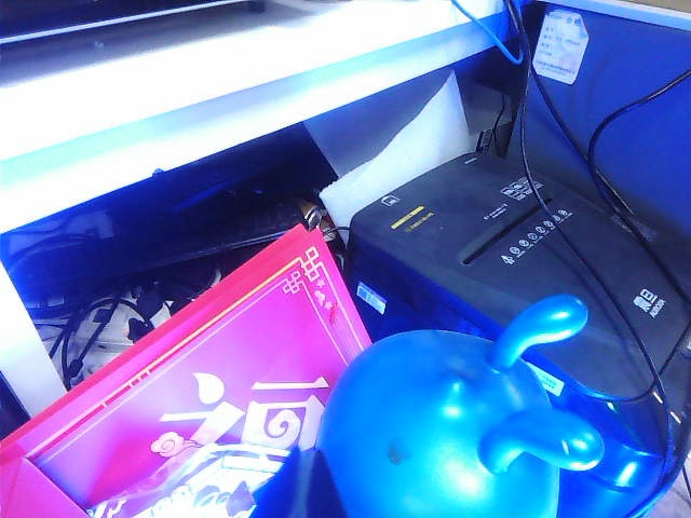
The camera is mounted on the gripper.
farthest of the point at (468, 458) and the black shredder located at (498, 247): The black shredder located at (498, 247)
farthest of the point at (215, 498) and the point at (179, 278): The point at (179, 278)
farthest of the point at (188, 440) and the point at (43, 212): The point at (188, 440)
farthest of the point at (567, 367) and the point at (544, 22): The point at (544, 22)
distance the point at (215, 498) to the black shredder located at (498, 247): 0.429 m
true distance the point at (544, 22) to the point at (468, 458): 0.630 m
